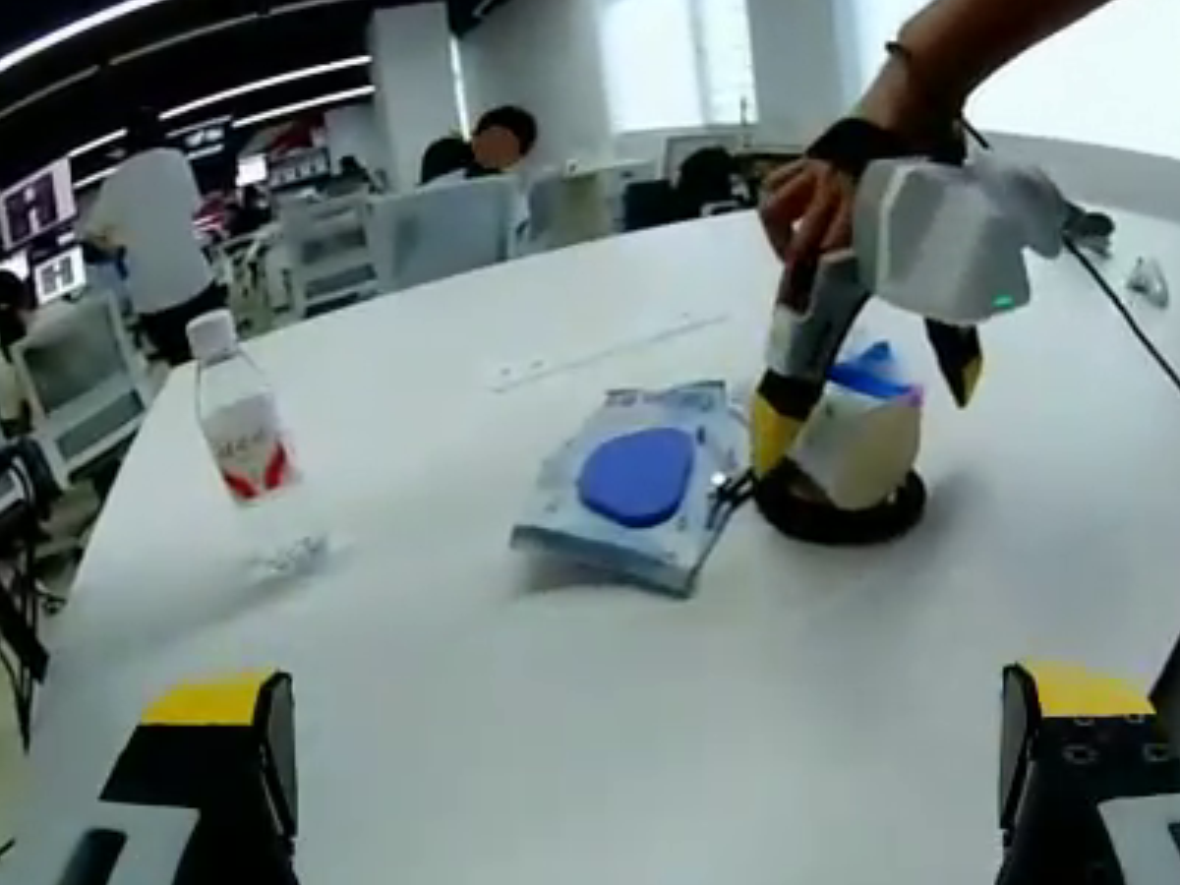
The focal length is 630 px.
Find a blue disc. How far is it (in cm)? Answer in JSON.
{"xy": [635, 476], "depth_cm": 41.6}
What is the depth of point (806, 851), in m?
0.185
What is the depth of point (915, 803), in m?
0.192
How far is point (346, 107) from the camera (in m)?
5.597
